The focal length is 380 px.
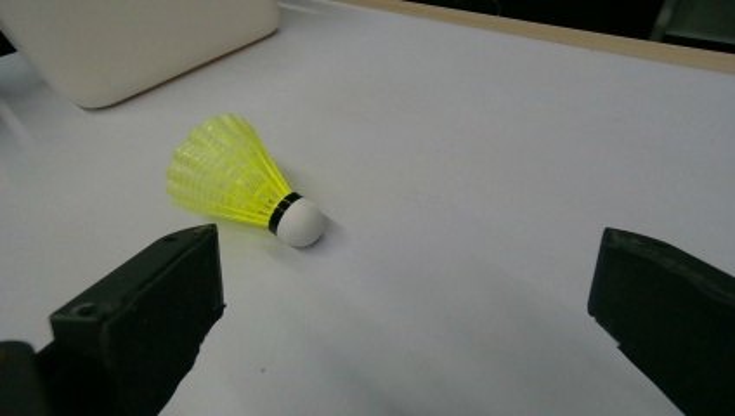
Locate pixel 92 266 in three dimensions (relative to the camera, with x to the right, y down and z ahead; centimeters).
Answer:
(-16.0, 3.4, 21.9)

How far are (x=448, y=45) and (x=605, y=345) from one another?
12.40 inches

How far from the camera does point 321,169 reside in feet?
0.84

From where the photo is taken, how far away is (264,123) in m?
0.31

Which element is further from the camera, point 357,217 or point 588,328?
point 357,217

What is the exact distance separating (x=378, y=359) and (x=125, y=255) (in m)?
0.16

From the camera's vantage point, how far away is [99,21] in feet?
1.04

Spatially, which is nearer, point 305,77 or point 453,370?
point 453,370

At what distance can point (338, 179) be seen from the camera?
0.805 feet

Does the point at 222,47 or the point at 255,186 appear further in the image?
the point at 222,47

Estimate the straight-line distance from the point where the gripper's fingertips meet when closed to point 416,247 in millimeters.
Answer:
89

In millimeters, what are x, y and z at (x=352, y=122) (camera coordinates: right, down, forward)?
(-11, -66, 292)

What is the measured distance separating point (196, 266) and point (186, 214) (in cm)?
19.4

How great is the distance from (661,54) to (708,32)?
1.21 m

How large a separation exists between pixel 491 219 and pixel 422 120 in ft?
0.36

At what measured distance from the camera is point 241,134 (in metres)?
0.21

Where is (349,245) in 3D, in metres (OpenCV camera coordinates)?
(-0.010, 0.020, 0.205)

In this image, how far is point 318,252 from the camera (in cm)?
20.4

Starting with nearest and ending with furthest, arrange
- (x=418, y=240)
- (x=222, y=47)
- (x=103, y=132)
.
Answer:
1. (x=418, y=240)
2. (x=103, y=132)
3. (x=222, y=47)

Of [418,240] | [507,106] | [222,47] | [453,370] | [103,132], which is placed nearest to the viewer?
[453,370]

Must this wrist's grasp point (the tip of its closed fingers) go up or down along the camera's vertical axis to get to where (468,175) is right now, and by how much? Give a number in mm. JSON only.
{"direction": "up", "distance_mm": 26}

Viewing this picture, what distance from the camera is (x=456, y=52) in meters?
0.36

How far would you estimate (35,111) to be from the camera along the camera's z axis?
37.4cm

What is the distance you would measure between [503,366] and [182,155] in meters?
0.18

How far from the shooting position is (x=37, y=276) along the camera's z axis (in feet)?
0.72

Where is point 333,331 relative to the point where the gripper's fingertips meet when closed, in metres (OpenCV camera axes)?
(-0.024, 0.049, 0.058)

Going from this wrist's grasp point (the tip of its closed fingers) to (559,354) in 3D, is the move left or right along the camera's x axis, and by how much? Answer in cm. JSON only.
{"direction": "right", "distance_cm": 6.8}
